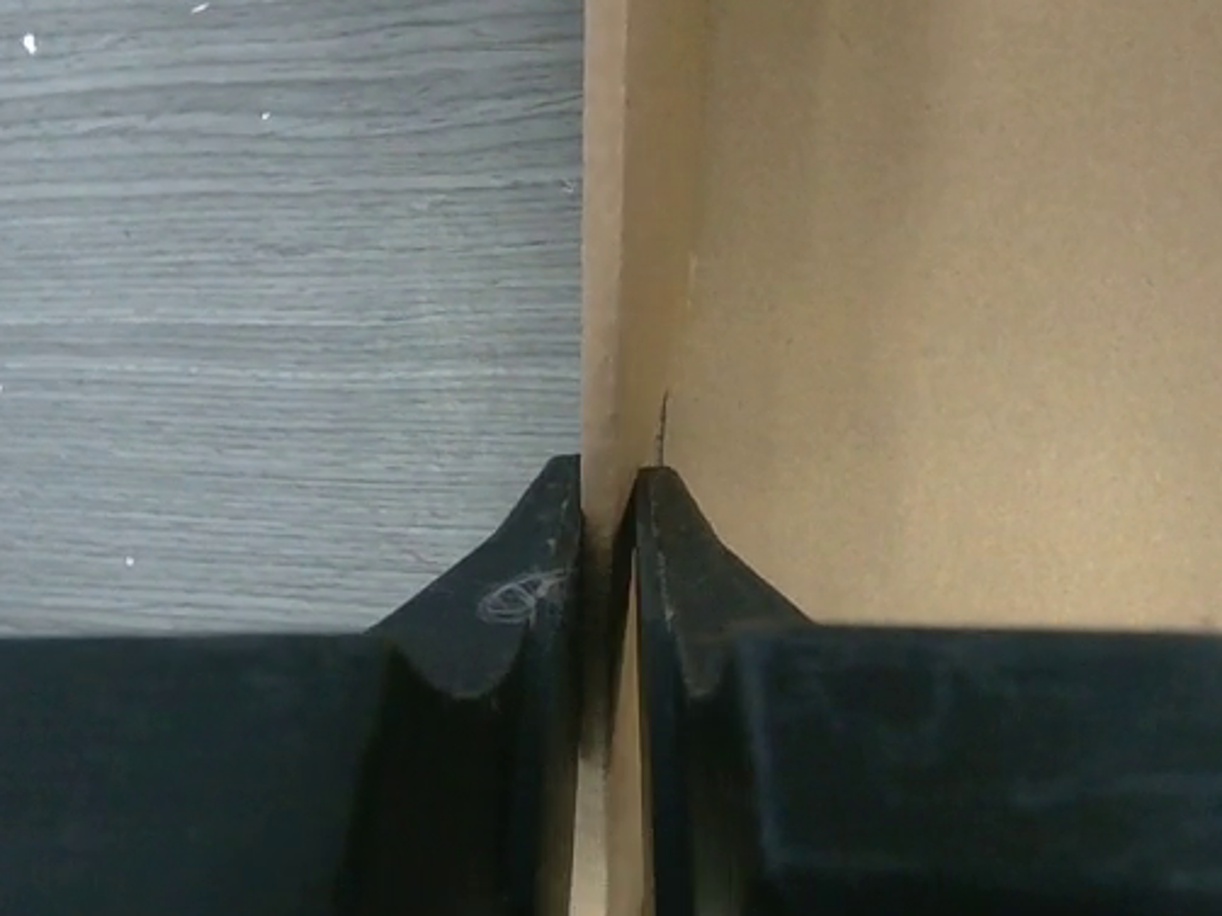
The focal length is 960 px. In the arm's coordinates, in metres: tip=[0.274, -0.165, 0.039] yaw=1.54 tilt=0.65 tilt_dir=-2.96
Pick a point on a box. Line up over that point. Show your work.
Box: pixel (1002, 266)
Where the gripper would land: (601, 474)
Offset right in the image ~ 0.064 m
Offset up in the image ~ 0.030 m
Image right, in the arm's axes = (cos(yaw), sin(yaw)) = (cos(1.54), sin(1.54)) = (0.031, 1.000)
Image up, in the arm's axes = (-sin(yaw), cos(yaw)) = (-1.000, 0.031)
Move = offset right * image right + offset up * image up = 0.064 * (0.031, 1.000) + 0.030 * (-1.000, 0.031) = (-0.028, 0.065) m
New position = tip + move = (0.274, -0.165) + (-0.028, 0.065) = (0.246, -0.100) m
Distance to move = sqrt((-0.028)**2 + 0.065**2) = 0.071 m
Already lined up (within 0.02 m)? 0.071 >= 0.02, so no
